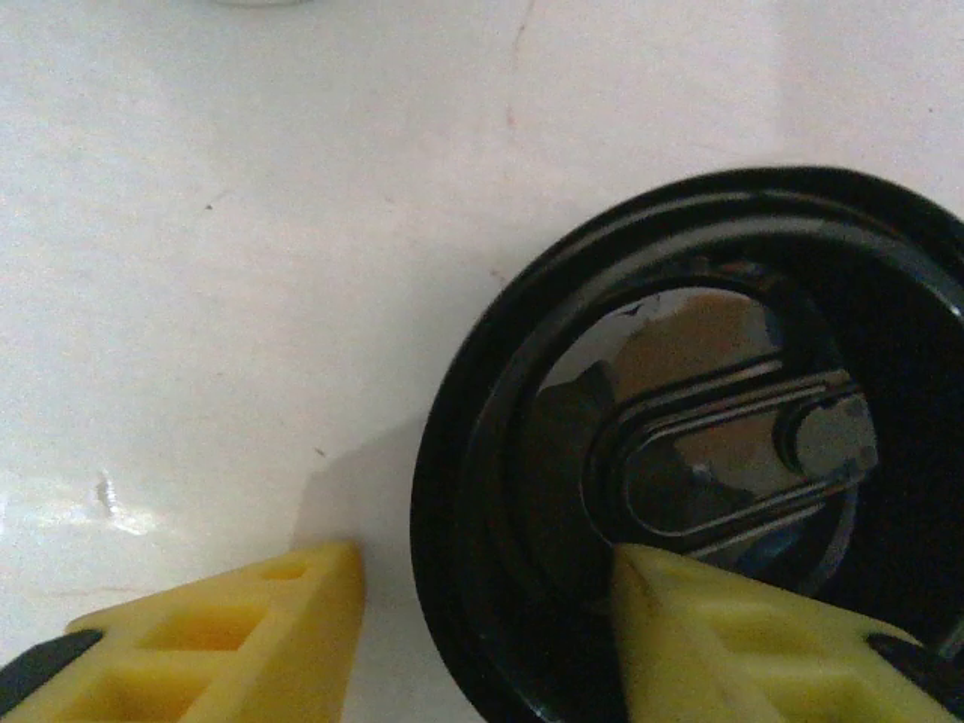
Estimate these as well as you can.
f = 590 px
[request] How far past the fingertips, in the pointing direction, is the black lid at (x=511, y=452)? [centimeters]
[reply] 0.7 cm.
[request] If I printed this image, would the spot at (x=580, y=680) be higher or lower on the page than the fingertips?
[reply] Lower.
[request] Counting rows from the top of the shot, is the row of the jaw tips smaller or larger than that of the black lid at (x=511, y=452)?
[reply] Larger.
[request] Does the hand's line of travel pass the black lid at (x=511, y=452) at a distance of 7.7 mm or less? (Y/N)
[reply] N.
